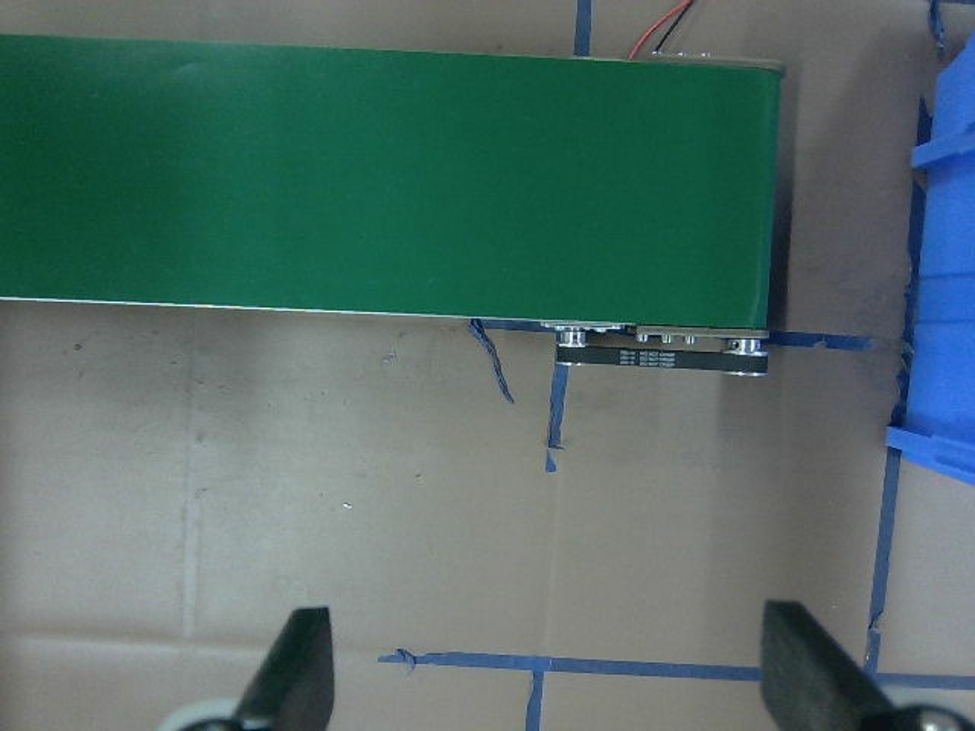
Which way should I jog the tool to line it up with the blue bin near (936, 434), left or right? right
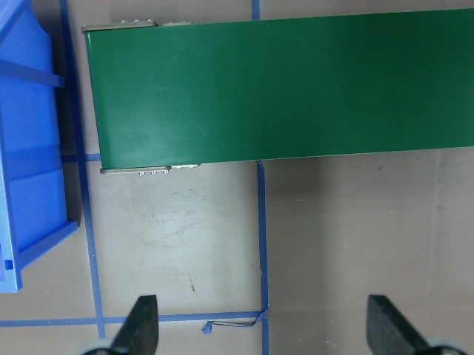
Which way should I jog the tool to line it up with the blue bin near (35, 223), left or right? left
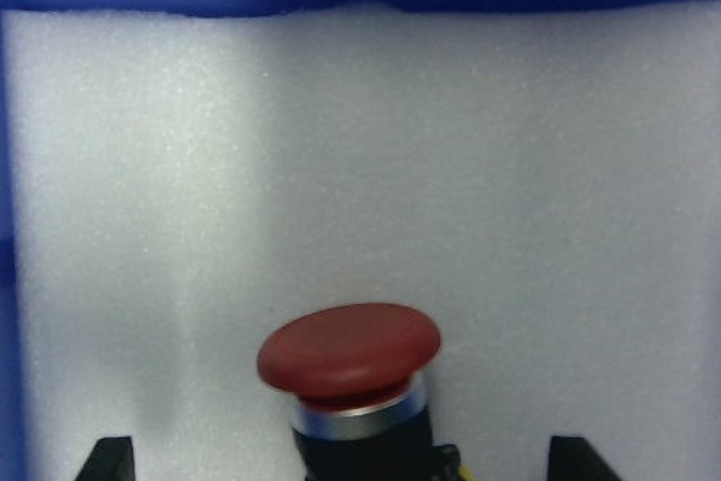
Which way should I jog the tool to line it up with the white foam near (527, 179), left or right? right
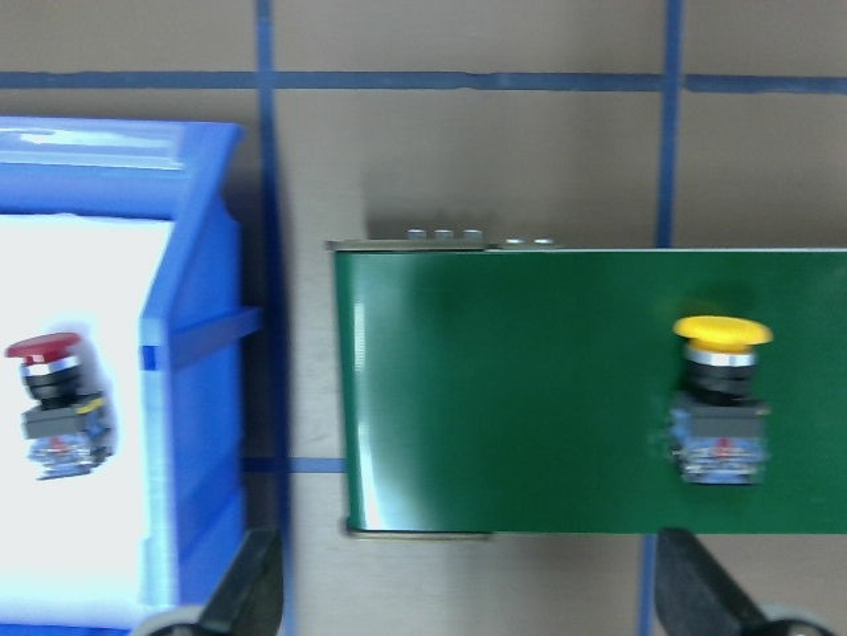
Which way should I jog the tool to line it up with the yellow button near (721, 334), left or right? right
